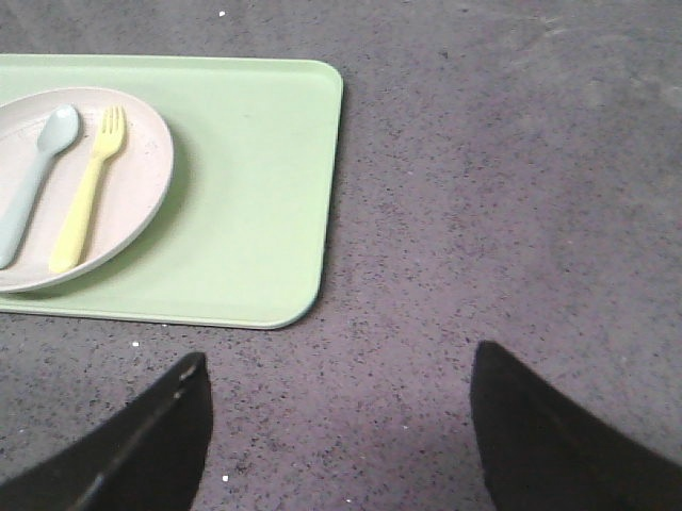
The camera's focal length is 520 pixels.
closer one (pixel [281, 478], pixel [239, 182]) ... pixel [281, 478]
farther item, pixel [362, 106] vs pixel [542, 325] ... pixel [362, 106]
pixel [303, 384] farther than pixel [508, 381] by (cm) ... 23.3
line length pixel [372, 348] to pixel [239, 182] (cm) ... 17.2
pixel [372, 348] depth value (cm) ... 33.8
